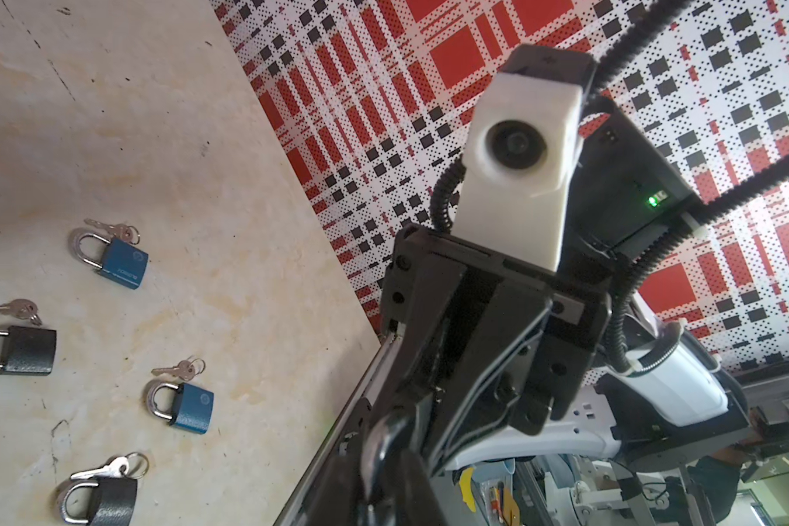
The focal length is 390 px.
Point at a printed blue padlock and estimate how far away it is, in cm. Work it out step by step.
Pixel: (190, 411)
Endpoints: (146, 394), (211, 413)
Apparent size = sqrt((211 - 146)^2 + (413 - 394)^2) = 68 px
Real size ≈ 6.1 cm
Distance from the camera = focal length * real size / apparent size = 390 * 6.1 / 68 = 35.0 cm
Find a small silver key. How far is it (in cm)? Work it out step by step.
Pixel: (186, 369)
Endpoints: (155, 375), (204, 368)
Apparent size = sqrt((204 - 155)^2 + (375 - 368)^2) = 49 px
Real size ≈ 4.6 cm
Distance from the camera = focal length * real size / apparent size = 390 * 4.6 / 49 = 36.6 cm
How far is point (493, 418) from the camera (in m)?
0.168
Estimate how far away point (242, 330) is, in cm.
47.7
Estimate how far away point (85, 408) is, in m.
0.311
